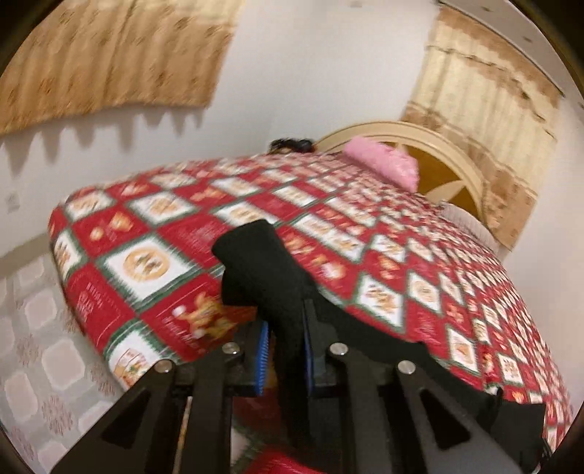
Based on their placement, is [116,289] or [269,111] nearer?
[116,289]

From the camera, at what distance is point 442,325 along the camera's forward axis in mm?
288

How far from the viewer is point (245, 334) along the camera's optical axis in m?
0.09

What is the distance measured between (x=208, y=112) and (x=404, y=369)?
5.217 ft

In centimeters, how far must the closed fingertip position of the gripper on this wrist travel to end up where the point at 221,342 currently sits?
8.6

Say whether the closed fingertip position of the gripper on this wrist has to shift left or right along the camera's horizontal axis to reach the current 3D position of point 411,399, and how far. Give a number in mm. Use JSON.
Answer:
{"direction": "right", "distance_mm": 38}

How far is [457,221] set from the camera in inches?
47.01

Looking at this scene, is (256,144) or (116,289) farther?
(256,144)

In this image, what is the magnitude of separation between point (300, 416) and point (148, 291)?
0.590ft

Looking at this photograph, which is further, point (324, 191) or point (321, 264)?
point (324, 191)

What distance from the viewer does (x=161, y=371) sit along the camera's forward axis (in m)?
0.06

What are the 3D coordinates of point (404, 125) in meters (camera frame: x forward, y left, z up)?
(1.389, -0.938, 0.970)

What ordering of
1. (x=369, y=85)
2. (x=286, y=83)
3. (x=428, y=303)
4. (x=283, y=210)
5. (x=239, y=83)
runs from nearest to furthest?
(x=428, y=303) → (x=283, y=210) → (x=239, y=83) → (x=369, y=85) → (x=286, y=83)

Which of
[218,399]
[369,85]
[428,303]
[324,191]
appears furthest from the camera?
[369,85]

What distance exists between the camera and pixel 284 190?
0.53 meters

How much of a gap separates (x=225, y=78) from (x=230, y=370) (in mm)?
1622

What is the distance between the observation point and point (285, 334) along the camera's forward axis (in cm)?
10.3

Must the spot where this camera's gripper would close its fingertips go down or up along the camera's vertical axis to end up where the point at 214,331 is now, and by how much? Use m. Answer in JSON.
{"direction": "down", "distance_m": 0.039}

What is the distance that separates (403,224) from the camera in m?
0.65

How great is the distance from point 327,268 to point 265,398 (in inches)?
8.27

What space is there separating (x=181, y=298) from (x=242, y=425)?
0.427 feet

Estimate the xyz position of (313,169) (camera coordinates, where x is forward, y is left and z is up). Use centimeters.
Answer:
(84.0, -11.1, 31.4)

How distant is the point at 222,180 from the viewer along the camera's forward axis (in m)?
0.47

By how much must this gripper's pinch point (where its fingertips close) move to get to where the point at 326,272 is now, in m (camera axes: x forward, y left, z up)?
(0.181, -0.058, 0.001)

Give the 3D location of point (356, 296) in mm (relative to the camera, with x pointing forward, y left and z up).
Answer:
(288, -96, -65)

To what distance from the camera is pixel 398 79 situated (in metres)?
1.27

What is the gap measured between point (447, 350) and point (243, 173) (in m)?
0.58
